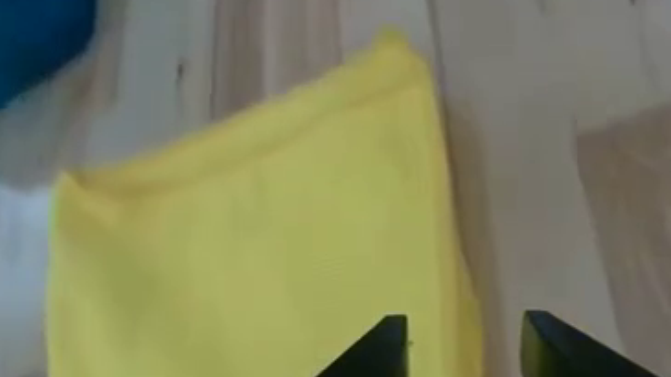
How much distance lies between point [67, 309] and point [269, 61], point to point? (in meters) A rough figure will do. 0.15
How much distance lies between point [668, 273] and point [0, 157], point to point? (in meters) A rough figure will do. 0.41
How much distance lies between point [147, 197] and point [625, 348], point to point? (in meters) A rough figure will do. 0.22
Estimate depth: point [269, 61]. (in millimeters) 305
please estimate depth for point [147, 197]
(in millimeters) 294
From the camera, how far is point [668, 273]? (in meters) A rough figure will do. 0.16
